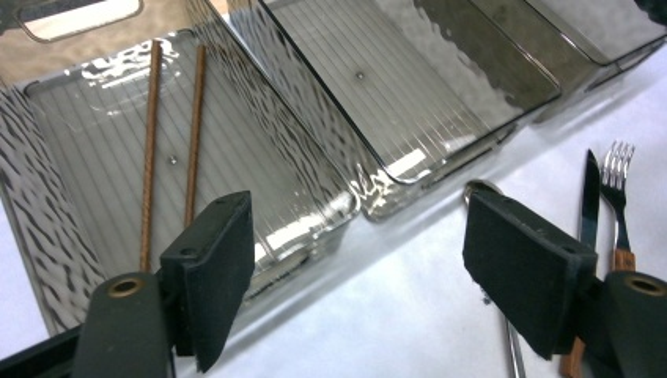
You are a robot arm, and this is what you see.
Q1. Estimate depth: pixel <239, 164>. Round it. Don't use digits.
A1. Twenty-seven centimetres

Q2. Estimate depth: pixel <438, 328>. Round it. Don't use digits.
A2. Twenty-four centimetres

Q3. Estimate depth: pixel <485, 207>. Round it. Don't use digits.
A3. Nine centimetres

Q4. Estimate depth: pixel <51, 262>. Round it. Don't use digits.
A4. Seventeen centimetres

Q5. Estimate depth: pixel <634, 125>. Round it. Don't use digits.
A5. Thirty-four centimetres

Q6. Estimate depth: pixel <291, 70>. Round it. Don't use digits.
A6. Twenty-five centimetres

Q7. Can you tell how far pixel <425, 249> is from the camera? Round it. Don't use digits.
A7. Twenty-six centimetres

